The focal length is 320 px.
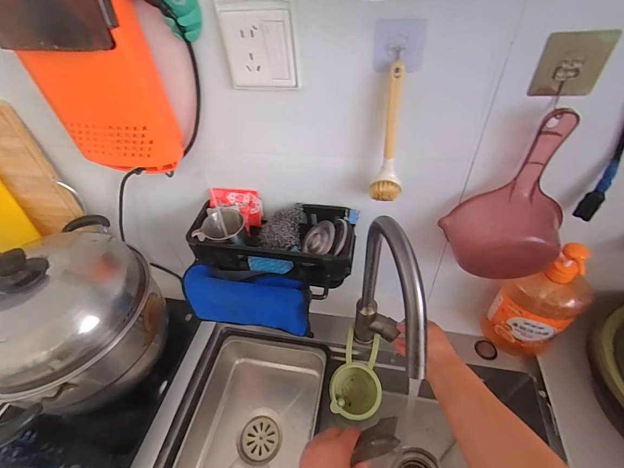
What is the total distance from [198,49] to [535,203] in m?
0.502

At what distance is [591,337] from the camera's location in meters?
0.534

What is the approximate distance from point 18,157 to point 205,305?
18.38 inches

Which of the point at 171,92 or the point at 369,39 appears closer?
the point at 369,39

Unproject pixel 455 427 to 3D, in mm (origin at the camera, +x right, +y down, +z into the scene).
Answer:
(177, 239, 396)

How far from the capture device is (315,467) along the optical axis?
1.373 ft

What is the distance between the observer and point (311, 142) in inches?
19.34

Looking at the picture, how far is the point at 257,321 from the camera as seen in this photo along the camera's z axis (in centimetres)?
56.3

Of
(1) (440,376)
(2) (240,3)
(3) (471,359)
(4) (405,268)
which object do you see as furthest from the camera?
(3) (471,359)

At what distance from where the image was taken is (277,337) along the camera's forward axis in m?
0.717

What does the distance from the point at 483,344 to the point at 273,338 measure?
1.454 feet

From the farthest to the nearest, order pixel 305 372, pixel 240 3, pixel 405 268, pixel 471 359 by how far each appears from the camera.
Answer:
pixel 305 372 → pixel 471 359 → pixel 240 3 → pixel 405 268

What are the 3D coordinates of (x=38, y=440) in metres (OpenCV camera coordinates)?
(-0.472, 0.355, 0.552)

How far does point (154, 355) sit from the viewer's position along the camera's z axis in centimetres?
60.2

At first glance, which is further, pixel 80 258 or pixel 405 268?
pixel 80 258

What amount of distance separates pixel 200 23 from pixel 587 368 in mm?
789

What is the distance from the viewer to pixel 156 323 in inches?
23.00

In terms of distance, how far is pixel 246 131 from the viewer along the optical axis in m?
0.504

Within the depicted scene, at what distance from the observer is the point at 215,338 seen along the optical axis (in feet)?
2.341

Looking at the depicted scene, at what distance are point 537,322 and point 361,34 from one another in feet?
1.754

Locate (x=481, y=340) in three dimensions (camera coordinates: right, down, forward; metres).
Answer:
(0.349, 0.221, 0.660)

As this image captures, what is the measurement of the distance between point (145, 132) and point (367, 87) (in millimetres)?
313

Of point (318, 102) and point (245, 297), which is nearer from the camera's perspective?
point (318, 102)
